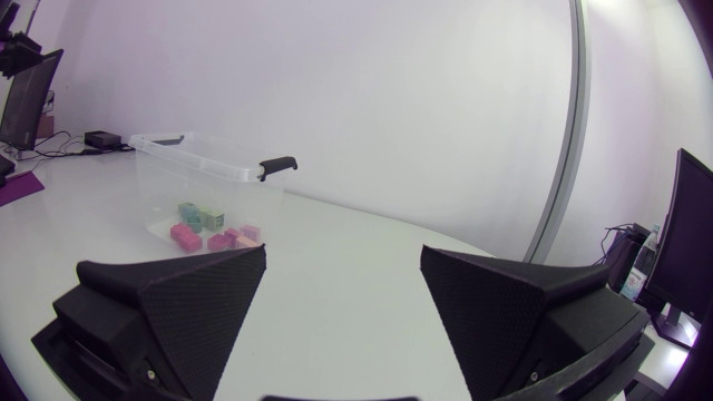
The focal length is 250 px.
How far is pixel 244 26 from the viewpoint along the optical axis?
70.9 centimetres

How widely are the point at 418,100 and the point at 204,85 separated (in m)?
0.750

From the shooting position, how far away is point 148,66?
2.502 ft

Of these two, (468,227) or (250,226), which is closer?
(250,226)

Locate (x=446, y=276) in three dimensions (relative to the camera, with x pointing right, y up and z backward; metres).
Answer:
(0.035, -0.031, -0.080)

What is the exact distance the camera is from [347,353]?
262 millimetres

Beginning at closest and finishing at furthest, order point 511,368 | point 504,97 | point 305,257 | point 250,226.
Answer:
point 511,368
point 250,226
point 305,257
point 504,97

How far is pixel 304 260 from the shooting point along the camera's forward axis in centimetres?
45.4

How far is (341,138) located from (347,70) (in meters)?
0.216

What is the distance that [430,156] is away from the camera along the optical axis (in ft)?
2.511

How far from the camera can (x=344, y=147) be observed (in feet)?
2.568

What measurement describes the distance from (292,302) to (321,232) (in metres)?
0.265

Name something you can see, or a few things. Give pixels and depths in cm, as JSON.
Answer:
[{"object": "container", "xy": [212, 183], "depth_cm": 29.8}]

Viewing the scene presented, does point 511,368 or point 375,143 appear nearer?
point 511,368

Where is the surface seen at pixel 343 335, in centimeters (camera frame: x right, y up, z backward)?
(-0.4, -19.3, -29.1)

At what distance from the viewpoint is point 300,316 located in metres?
0.308

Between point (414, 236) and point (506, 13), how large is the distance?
859 mm

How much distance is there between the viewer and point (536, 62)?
0.645 meters
